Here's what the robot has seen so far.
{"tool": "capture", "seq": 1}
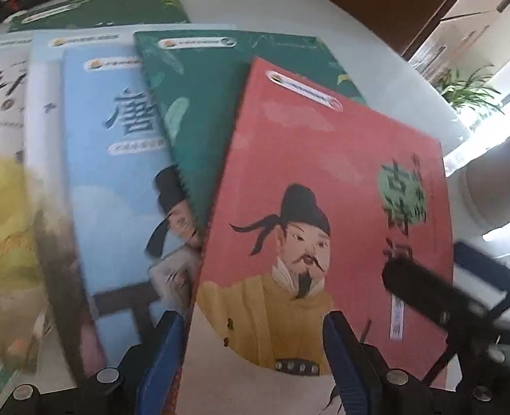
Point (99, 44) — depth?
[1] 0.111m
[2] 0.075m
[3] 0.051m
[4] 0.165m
[4] 0.165m
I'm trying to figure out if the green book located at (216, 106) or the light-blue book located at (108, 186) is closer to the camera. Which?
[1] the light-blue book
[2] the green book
[1] the light-blue book
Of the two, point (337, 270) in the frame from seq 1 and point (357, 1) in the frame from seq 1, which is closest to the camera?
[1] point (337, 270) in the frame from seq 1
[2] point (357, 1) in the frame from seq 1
[1] point (337, 270) in the frame from seq 1
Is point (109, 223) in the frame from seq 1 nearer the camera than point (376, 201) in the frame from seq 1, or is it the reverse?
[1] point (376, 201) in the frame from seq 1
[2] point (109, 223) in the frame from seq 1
[2] point (109, 223) in the frame from seq 1
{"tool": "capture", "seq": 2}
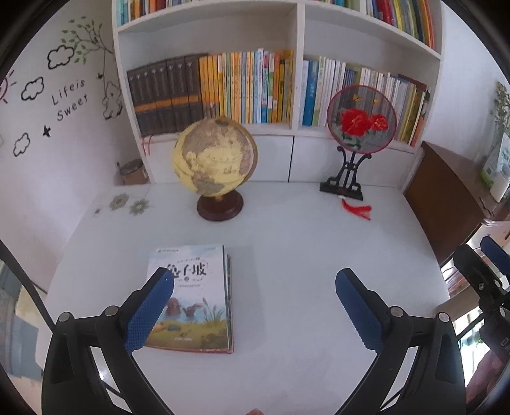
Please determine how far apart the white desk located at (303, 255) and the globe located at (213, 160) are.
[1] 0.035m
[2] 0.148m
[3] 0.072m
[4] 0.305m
[4] 0.305m
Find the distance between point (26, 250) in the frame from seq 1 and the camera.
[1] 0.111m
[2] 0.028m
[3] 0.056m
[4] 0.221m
[1] 0.111m
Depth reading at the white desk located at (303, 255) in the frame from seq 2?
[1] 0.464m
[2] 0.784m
[1] 0.464m
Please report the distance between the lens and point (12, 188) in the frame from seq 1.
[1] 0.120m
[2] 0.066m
[1] 0.120m
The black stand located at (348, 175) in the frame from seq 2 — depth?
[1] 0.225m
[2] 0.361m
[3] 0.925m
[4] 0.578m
[4] 0.578m
